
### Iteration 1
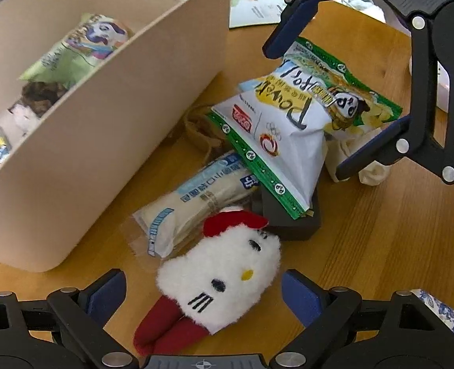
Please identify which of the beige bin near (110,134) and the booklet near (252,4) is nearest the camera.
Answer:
The beige bin is nearer the lens.

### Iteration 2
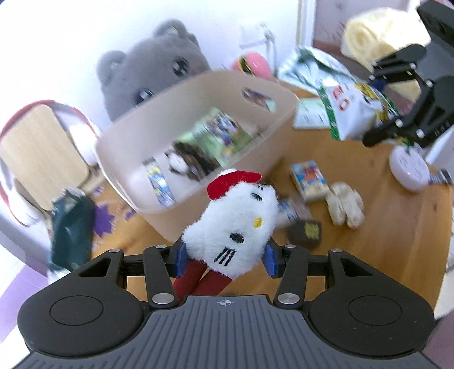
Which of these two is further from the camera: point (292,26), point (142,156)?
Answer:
That would be point (292,26).
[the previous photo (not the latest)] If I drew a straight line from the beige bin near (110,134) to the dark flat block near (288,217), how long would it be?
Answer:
The distance is about 12.0 centimeters.
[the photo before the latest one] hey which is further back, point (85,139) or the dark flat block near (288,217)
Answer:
I'd go with the dark flat block near (288,217).
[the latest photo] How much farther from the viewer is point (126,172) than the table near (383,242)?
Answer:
8.2 centimeters.
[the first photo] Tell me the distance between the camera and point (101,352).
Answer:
Depth: 5.9 centimeters.
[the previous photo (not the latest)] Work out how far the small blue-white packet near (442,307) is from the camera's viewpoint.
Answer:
Depth: 16.7 centimeters.
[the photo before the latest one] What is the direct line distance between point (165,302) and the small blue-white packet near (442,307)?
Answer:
Roughly 20.6 centimeters in a straight line.
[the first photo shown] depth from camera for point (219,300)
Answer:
Its depth is about 14.6 centimeters.
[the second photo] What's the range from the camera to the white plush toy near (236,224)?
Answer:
Looks like 12.3 centimeters.
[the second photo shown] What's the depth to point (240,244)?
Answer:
Roughly 12.0 centimeters from the viewpoint.
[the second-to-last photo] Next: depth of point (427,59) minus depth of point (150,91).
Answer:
Approximately -7.2 centimeters.
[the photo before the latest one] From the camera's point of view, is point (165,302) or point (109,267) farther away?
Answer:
I think point (109,267).
